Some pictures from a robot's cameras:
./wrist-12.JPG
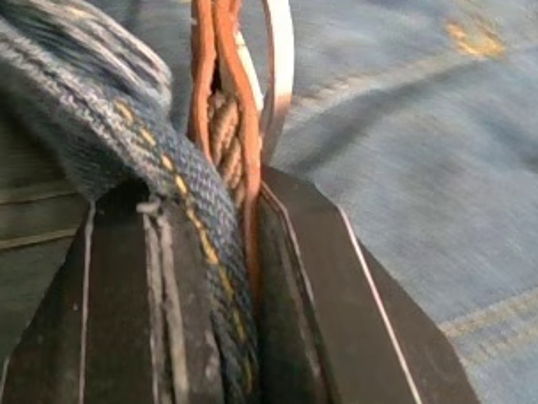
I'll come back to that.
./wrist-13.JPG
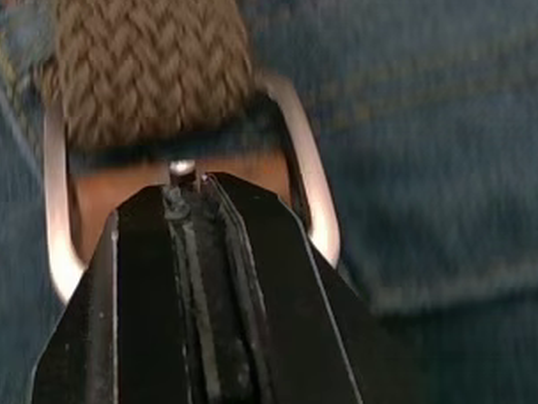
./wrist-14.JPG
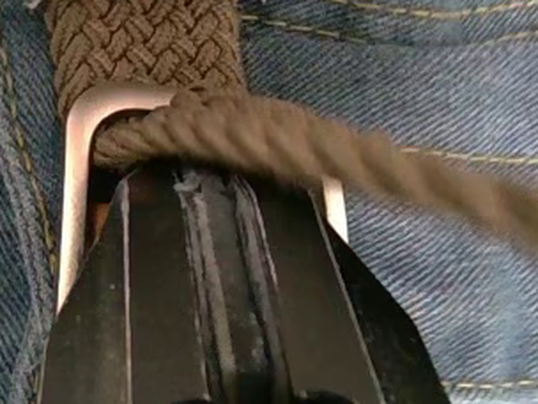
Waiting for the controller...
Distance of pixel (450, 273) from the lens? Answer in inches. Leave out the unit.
4.4
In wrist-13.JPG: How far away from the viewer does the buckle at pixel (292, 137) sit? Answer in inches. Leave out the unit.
3.9
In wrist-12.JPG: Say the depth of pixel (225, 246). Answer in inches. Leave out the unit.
3.0
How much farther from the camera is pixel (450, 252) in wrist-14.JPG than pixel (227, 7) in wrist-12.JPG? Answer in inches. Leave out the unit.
0.9
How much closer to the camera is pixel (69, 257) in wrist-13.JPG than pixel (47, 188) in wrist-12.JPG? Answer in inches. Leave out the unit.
0.9
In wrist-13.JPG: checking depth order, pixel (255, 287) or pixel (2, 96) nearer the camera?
pixel (255, 287)
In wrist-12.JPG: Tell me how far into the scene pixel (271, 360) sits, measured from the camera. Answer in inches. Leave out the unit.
2.8
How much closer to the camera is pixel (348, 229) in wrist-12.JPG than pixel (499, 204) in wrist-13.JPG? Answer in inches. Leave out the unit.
1.2
